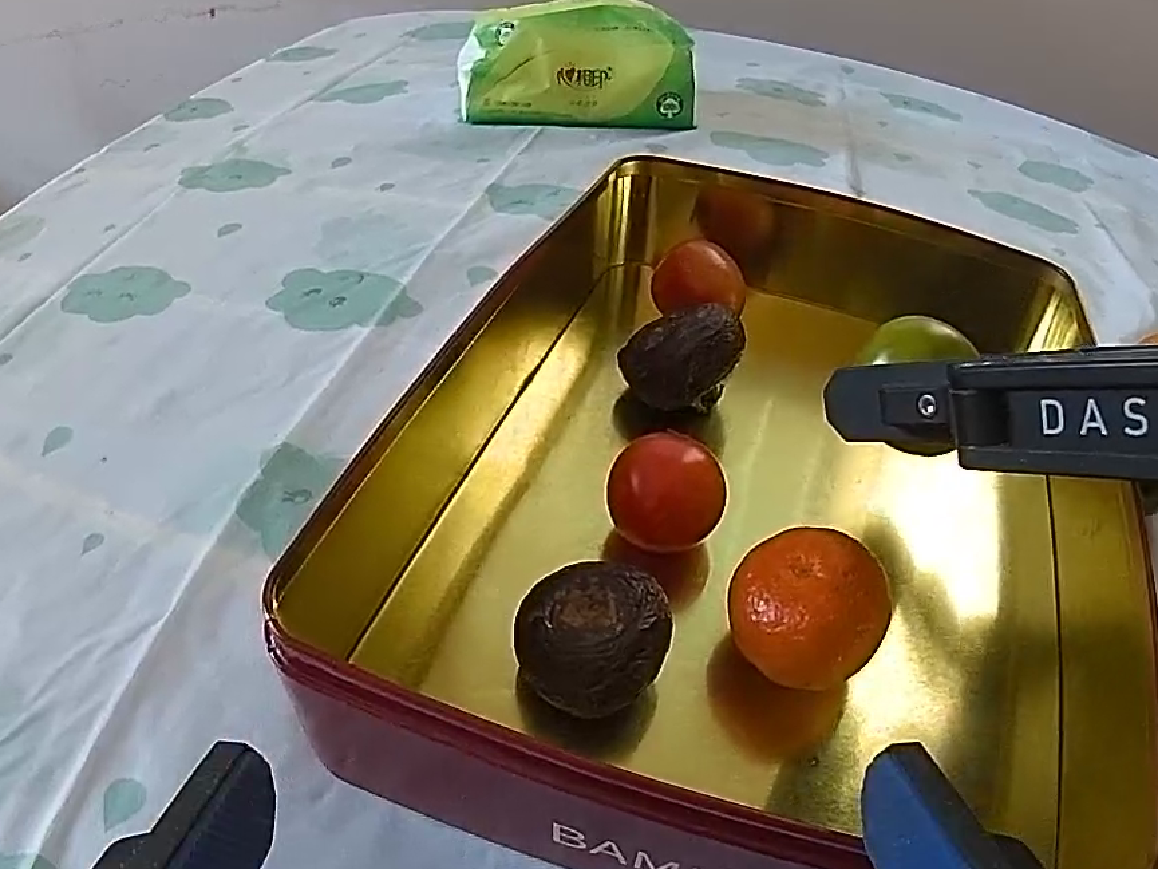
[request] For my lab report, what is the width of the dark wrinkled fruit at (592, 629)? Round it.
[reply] 3 cm
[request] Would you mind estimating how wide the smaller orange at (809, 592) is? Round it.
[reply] 4 cm
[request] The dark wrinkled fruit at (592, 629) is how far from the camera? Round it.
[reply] 18 cm
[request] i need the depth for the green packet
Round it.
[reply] 41 cm
